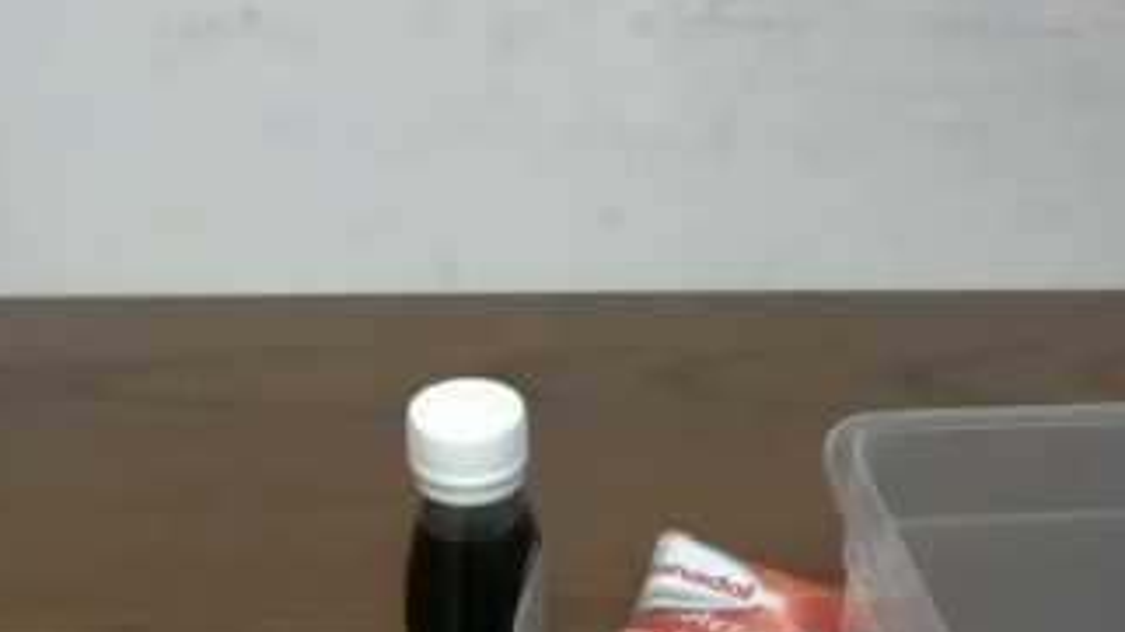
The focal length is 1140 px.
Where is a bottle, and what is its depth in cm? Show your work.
Location: (476, 616)
Edges: (408, 584), (544, 577)
Size in pixels = √((544 - 408)² + (584 - 577)²) = 136 px
Real size ≈ 3.6 cm
Depth = focal length · real size / size in pixels = 1140 · 3.6 / 136 = 30.2 cm
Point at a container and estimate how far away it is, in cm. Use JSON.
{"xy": [1074, 535], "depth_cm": 31.8}
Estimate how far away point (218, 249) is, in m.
0.602
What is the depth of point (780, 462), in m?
0.472
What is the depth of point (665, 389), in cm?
53.0
